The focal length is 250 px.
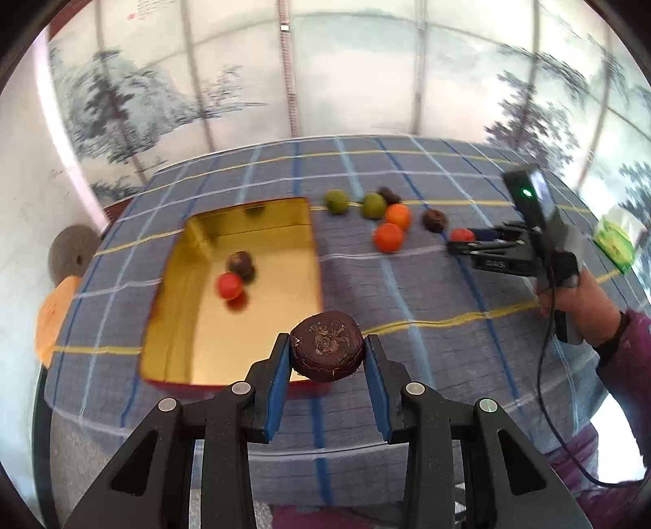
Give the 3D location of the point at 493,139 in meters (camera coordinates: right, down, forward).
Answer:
(0.726, -0.591, 0.787)

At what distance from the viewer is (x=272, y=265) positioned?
12.09 inches

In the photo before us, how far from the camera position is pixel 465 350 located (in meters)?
0.216

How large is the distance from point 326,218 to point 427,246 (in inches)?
5.95

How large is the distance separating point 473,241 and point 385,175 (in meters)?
0.226

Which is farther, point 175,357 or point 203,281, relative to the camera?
point 203,281

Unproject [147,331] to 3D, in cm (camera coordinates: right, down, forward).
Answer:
(-17.6, 5.5, 19.6)

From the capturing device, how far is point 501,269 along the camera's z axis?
210 mm

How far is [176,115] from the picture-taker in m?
0.869

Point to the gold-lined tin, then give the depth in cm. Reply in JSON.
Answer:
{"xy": [171, 358], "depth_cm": 22.5}

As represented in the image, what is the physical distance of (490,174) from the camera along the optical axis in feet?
1.529

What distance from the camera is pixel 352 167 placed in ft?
1.530

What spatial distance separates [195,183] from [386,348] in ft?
1.695

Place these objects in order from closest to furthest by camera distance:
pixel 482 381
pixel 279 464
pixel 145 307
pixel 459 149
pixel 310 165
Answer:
pixel 279 464 → pixel 482 381 → pixel 145 307 → pixel 310 165 → pixel 459 149

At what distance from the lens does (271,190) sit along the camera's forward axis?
0.424 m

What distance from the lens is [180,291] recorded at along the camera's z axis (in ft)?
0.901

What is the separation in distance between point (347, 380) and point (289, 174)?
1.287ft

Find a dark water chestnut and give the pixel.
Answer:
(328, 346)

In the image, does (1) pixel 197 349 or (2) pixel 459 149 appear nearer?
(1) pixel 197 349
